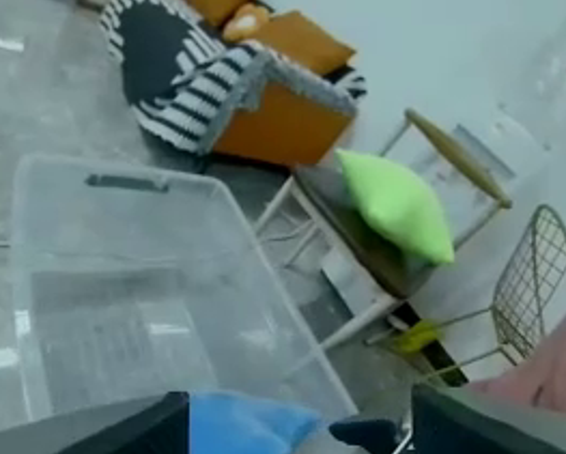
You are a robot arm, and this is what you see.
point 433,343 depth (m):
1.21
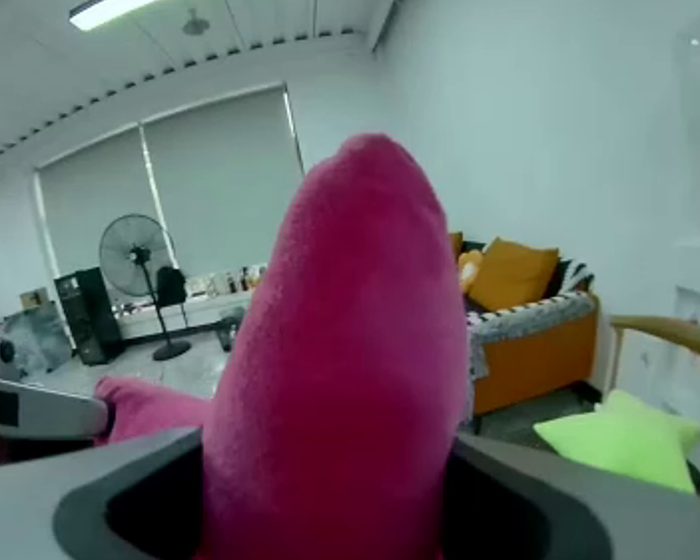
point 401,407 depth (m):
0.06
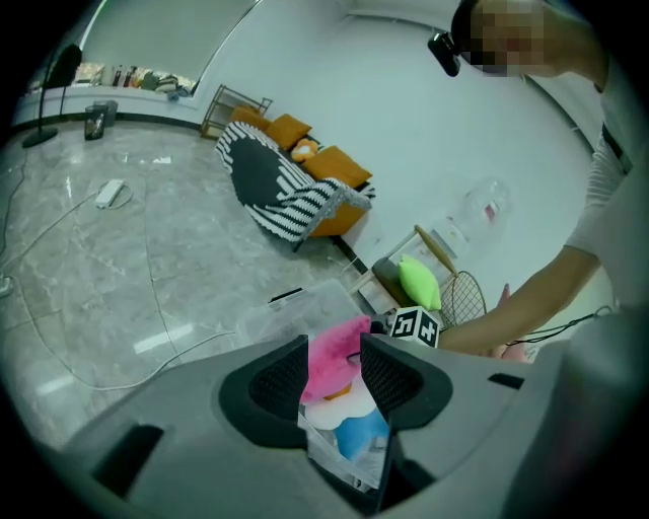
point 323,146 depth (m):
1.35
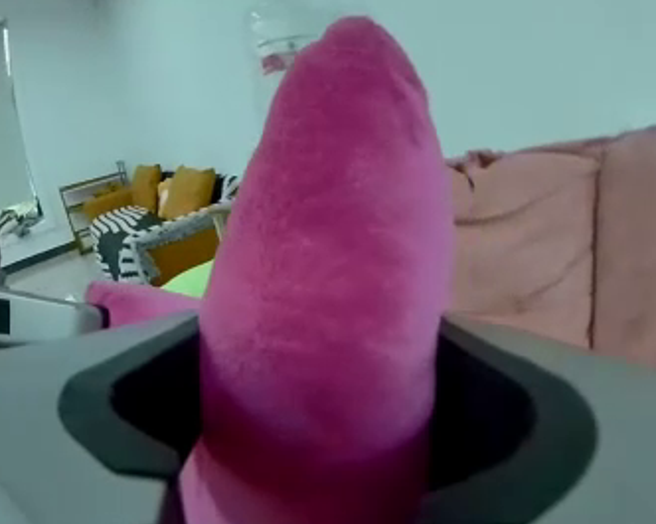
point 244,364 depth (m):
0.09
